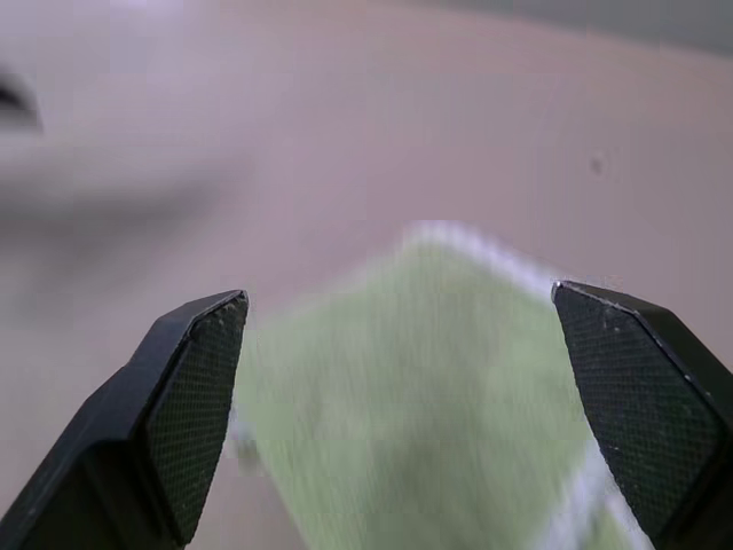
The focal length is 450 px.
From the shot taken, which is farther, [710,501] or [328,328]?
[328,328]

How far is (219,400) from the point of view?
0.084 metres

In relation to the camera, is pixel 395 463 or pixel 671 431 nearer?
pixel 671 431

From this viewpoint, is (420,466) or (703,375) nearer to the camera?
(703,375)

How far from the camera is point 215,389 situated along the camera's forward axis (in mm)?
82

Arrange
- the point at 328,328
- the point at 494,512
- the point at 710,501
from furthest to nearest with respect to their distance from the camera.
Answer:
the point at 328,328 > the point at 494,512 > the point at 710,501

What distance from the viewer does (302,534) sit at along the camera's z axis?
0.146 metres

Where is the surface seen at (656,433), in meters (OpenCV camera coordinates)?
(0.045, 0.024, 0.068)

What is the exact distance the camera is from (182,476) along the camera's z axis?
6.8 centimetres

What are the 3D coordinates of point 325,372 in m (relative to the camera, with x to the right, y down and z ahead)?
(-0.015, 0.041, 0.191)

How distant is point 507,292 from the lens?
22.6 centimetres

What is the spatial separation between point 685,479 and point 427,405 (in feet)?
0.406

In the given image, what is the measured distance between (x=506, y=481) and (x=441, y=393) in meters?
0.040

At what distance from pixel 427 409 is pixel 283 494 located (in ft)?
0.207

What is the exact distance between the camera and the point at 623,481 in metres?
0.076

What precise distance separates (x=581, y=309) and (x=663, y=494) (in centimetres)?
3.6

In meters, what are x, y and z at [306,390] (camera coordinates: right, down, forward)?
(-0.022, 0.047, 0.185)

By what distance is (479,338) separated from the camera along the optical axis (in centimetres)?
20.6

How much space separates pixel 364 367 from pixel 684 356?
0.138m

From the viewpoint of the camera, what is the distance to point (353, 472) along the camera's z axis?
0.531ft

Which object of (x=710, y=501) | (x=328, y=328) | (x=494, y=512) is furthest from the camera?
(x=328, y=328)

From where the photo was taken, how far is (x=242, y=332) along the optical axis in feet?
0.330

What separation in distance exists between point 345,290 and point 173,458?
0.531 feet
